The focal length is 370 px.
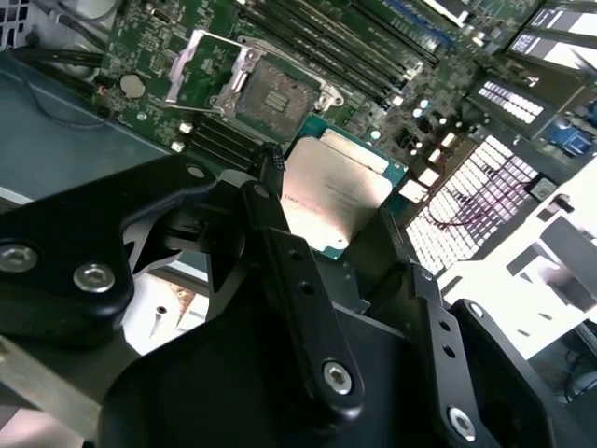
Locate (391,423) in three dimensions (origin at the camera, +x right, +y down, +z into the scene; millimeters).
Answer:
(18, 38, 69)

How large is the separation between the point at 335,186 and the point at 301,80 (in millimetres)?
200

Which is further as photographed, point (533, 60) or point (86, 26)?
point (86, 26)

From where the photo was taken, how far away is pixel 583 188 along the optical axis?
0.207 m

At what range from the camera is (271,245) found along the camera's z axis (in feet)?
0.293

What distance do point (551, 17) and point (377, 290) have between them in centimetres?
30.6

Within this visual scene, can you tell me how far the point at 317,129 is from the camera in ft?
0.464

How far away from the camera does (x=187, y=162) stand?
0.366 ft

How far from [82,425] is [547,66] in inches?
12.42

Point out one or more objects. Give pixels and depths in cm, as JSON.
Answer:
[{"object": "cpu", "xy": [336, 191], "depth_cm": 15.1}, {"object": "socket", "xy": [275, 93], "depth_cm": 32.4}]

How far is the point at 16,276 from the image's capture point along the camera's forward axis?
58 millimetres

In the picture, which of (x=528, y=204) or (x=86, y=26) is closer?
(x=528, y=204)

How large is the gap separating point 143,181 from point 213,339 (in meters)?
0.048

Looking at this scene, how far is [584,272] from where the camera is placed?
327mm

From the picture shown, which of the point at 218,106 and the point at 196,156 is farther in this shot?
the point at 196,156

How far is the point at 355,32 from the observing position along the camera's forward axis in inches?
11.70

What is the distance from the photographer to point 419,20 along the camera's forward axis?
0.963 feet

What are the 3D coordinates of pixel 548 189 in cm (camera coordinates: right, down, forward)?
(14.9, -1.8, 21.7)
